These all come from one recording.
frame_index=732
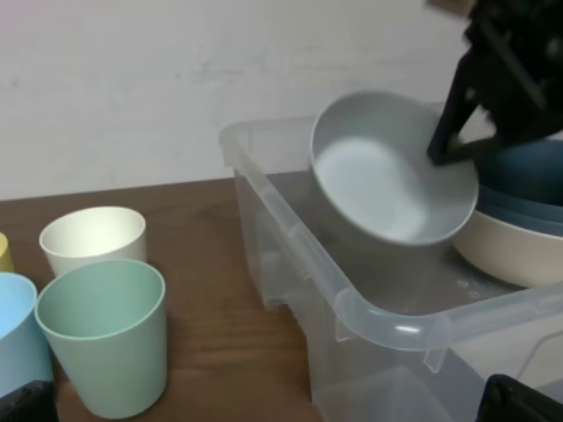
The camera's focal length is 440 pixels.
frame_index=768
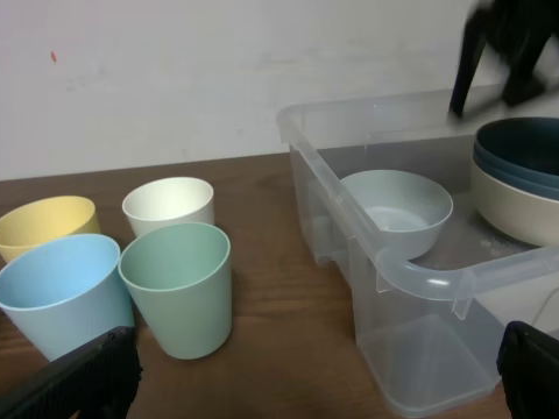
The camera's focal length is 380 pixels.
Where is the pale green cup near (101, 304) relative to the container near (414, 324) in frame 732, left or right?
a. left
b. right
a
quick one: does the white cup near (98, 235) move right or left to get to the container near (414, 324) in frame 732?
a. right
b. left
a
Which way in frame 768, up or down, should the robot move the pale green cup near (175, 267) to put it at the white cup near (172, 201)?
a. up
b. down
a
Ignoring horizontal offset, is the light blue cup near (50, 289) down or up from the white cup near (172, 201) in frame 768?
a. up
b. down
b
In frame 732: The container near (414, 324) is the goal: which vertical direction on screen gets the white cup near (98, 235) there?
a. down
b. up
a
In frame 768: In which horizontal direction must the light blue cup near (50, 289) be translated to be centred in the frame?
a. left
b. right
b
